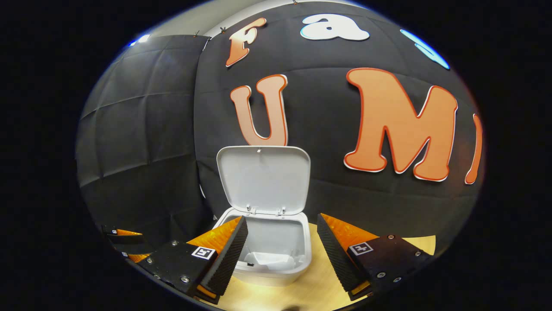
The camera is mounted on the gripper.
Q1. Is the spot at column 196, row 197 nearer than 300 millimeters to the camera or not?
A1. No

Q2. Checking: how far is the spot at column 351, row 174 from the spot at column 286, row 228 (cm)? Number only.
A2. 24.8

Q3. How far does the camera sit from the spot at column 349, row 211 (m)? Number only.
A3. 0.387

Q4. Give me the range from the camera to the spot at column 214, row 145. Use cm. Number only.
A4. 63.7

